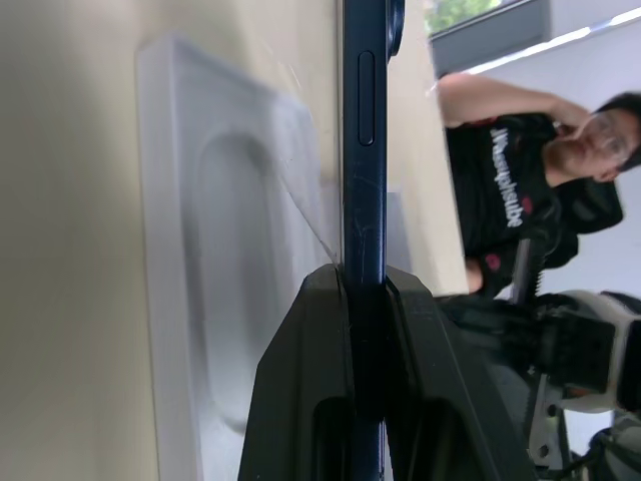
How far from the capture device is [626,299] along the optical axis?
0.219m

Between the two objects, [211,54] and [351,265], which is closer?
[351,265]

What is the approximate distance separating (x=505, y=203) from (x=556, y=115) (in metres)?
0.273

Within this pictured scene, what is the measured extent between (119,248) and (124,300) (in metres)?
0.016

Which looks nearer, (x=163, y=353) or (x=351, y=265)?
(x=351, y=265)

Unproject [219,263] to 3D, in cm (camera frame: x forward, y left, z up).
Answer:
(15.2, 3.9, -0.8)

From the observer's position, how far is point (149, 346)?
126mm

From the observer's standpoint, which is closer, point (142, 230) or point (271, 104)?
point (142, 230)

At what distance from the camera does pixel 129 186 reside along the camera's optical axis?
0.128 metres

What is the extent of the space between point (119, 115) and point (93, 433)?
98mm

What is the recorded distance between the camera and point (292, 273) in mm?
195

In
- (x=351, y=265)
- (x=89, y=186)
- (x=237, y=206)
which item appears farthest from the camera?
(x=237, y=206)

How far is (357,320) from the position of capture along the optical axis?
0.081 meters

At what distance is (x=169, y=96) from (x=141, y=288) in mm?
69

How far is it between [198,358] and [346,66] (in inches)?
4.18

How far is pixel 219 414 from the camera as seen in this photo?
140 mm

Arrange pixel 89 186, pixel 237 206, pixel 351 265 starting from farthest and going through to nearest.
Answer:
pixel 237 206 > pixel 89 186 > pixel 351 265

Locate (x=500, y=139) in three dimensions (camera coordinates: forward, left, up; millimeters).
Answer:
(1031, -469, 269)

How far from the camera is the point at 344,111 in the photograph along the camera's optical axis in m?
0.083

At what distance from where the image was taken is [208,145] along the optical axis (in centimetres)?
15.6

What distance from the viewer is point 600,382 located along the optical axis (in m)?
0.192

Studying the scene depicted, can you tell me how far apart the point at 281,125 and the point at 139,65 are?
0.080 m

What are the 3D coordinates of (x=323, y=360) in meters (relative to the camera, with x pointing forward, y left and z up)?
(0.062, 0.000, -0.019)
